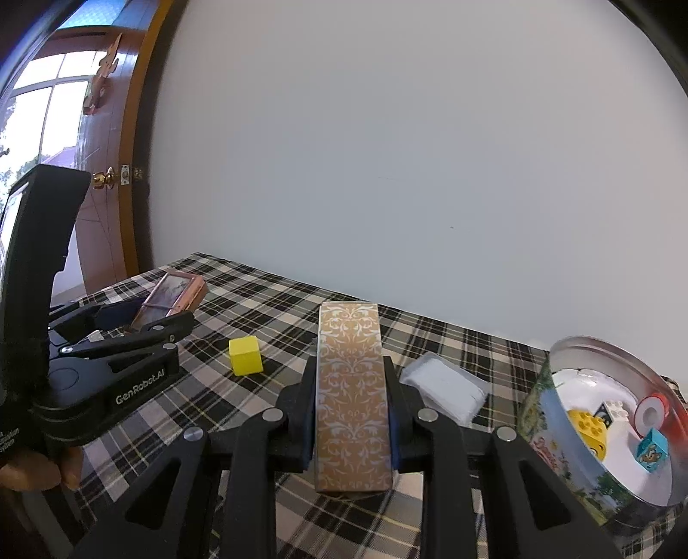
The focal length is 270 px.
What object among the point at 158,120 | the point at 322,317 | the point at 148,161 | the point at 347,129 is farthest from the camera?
the point at 148,161

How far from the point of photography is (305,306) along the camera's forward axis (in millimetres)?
377

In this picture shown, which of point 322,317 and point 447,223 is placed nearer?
point 322,317

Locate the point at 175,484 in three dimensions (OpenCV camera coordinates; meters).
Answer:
(-0.043, 0.047, 0.043)

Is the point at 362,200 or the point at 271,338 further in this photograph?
the point at 362,200

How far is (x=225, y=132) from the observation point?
42.9 cm

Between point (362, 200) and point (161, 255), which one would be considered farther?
point (161, 255)

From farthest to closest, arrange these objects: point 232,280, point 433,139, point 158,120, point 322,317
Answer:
point 158,120, point 232,280, point 433,139, point 322,317

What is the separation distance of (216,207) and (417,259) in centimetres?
42.9

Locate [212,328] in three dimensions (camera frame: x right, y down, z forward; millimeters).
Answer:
(-165, 39, 296)

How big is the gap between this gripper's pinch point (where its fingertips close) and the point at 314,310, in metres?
0.25

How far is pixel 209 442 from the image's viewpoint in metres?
0.06

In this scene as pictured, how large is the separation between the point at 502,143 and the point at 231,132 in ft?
1.59

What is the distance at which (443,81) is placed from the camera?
256 millimetres

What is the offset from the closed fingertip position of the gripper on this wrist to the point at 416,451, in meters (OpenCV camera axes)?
(0.019, 0.008, -0.064)

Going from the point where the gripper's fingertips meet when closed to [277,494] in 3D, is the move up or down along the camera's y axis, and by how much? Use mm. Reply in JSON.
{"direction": "down", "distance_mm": 92}

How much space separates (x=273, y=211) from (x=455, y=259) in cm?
31.5

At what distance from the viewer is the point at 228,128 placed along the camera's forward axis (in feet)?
1.38

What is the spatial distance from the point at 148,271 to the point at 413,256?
1.635 feet

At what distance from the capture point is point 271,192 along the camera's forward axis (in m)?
0.43

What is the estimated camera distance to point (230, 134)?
426 mm

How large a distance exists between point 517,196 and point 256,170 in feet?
1.41

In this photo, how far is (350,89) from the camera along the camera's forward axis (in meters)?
0.31

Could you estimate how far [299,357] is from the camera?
0.889 ft

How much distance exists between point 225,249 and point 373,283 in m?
0.33

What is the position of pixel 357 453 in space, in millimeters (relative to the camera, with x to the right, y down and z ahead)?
(4, 50, 74)

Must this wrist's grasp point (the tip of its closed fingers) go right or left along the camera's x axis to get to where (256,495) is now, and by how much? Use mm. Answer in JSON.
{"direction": "left", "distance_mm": 22}
